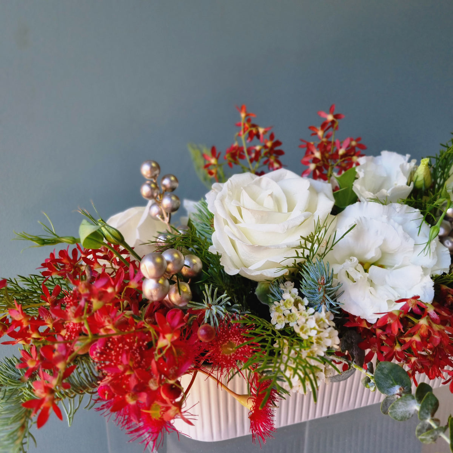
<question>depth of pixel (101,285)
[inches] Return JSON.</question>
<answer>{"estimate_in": 13.9}</answer>
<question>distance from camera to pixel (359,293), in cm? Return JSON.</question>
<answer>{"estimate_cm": 40.1}</answer>
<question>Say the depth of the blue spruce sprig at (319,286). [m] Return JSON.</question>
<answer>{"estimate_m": 0.399}</answer>
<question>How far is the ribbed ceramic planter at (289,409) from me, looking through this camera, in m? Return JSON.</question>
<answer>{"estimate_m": 0.482}</answer>
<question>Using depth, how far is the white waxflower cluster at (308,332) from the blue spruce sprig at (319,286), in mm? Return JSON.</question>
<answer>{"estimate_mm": 38}</answer>
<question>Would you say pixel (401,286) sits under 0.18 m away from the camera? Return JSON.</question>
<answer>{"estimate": false}</answer>
